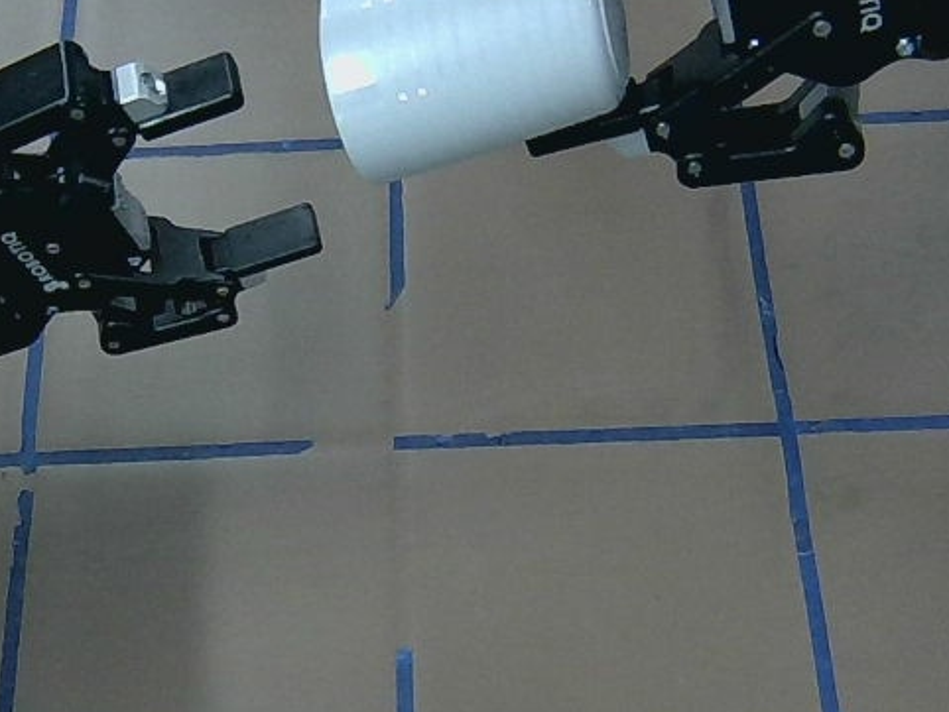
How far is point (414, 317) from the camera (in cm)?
91.6
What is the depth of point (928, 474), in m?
0.857
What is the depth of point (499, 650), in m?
0.827
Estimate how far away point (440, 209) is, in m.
0.956
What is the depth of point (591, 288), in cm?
92.6
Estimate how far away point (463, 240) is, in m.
0.944
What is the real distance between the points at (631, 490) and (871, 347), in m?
0.192
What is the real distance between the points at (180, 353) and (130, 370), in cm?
3.5
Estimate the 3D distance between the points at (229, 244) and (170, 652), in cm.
34.7
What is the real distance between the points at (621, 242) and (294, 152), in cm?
24.2
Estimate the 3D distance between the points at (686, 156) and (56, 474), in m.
0.548
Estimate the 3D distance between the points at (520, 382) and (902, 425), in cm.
24.2
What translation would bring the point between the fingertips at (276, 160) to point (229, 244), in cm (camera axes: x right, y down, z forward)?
-2.2, 2.4, 4.7
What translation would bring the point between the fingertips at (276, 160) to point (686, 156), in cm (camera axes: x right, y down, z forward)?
13.9, 1.3, -6.3
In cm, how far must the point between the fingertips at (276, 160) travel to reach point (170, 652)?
40.2
